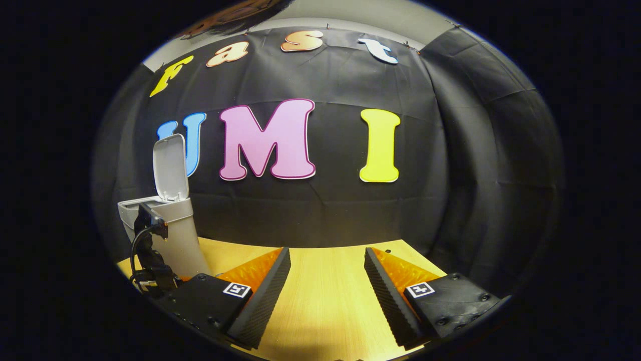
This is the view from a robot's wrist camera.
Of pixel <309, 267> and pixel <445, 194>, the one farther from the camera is pixel <445, 194>.
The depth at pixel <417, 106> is 52.4 centimeters.
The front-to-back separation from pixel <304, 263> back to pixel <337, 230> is 9.4 centimeters.
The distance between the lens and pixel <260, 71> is 45.2 centimeters.
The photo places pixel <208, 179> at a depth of 49.4 centimeters.
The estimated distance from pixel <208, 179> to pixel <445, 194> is 101.7 centimeters.
